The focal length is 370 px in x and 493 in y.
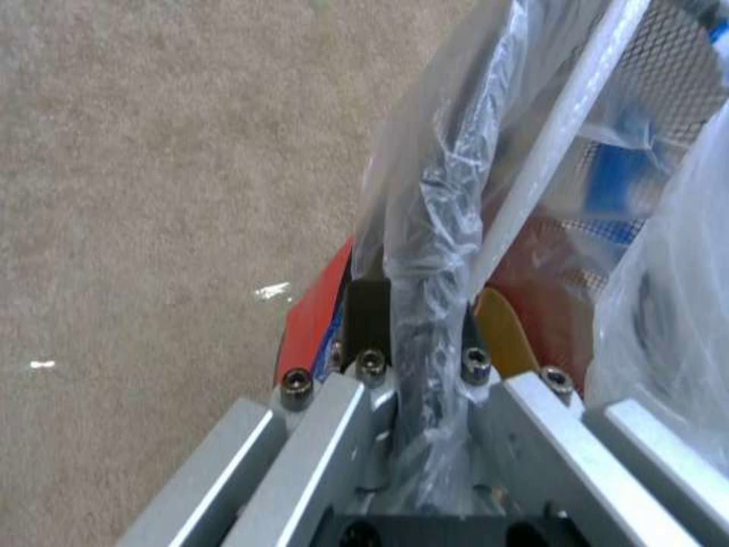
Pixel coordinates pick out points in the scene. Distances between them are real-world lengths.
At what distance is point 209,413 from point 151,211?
197 mm

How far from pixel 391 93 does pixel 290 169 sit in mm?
237

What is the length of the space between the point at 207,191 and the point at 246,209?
0.05 m

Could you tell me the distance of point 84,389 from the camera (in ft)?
1.22

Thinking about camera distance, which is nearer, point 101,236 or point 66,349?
point 66,349

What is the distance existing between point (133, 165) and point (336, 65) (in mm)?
341

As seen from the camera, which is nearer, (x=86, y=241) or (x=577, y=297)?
(x=577, y=297)

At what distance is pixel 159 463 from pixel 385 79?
559 mm

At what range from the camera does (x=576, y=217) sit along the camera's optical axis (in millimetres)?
211

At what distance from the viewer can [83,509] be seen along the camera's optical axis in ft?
1.13

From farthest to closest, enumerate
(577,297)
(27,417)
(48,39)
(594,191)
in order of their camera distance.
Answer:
(48,39)
(27,417)
(577,297)
(594,191)

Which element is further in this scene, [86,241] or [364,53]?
[364,53]

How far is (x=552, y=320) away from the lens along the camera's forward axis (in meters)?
0.24

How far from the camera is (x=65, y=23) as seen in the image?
0.47 metres

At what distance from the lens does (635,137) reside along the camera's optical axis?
0.18 meters

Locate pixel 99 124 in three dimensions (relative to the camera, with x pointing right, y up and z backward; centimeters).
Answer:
(-32.7, 13.6, -45.3)

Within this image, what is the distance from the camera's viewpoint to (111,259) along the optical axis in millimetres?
414

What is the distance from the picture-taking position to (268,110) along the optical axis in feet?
1.82

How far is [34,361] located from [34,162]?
17.3cm

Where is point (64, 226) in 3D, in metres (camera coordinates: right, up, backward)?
(-0.331, 0.038, -0.406)

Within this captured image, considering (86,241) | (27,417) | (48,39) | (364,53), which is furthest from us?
(364,53)

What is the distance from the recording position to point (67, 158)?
42.8 centimetres

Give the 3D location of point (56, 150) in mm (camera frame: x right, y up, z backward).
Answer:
(-357, 105, -426)
